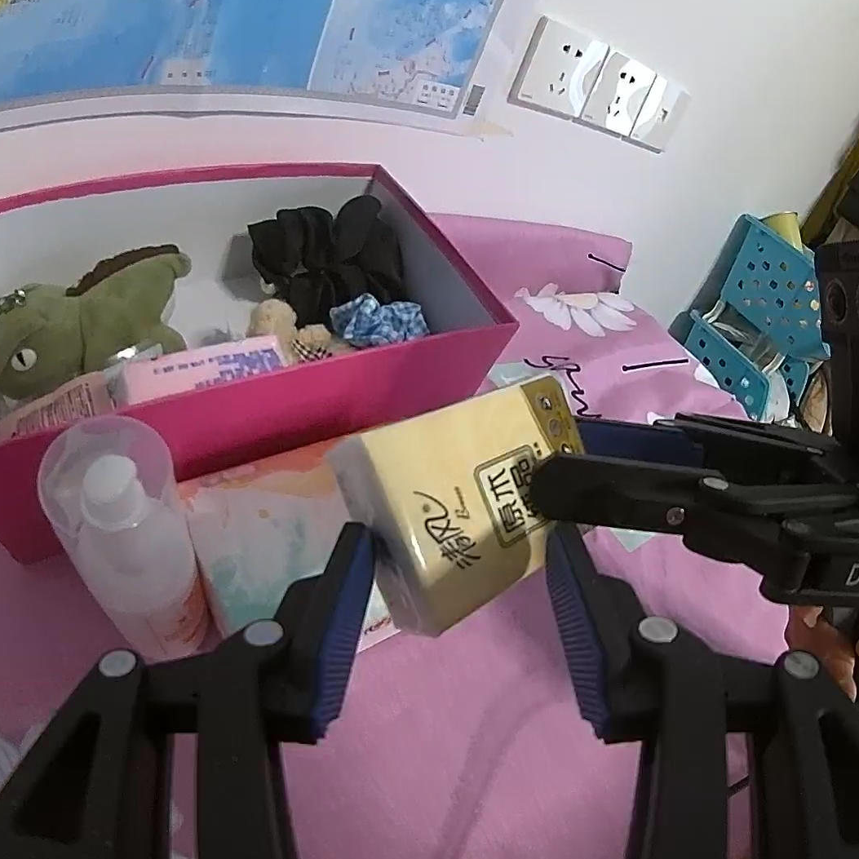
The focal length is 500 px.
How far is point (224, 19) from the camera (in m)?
0.212
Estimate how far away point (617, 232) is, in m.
0.590
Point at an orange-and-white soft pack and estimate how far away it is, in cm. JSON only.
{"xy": [267, 527], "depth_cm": 17.1}
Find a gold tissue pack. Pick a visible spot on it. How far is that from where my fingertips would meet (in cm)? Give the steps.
Where the fingertips would meet: at (461, 542), depth ≈ 13.1 cm
Gold tissue pack: at (446, 502), depth ≈ 11.5 cm
Ahead = object depth − fingertip depth = 11.5 − 13.1 = -1.6 cm
Right of the fingertips ≈ -0.3 cm
Down from the fingertips ≈ -1.4 cm
Distance = √(ahead² + right² + down²) = √((-1.6)² + (-0.3)² + (-1.4)²) = 2.1 cm
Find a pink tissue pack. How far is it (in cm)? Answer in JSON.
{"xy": [203, 372], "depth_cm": 16.2}
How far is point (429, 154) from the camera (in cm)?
37.9
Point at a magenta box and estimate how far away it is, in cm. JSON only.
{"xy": [234, 436], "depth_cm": 18.7}
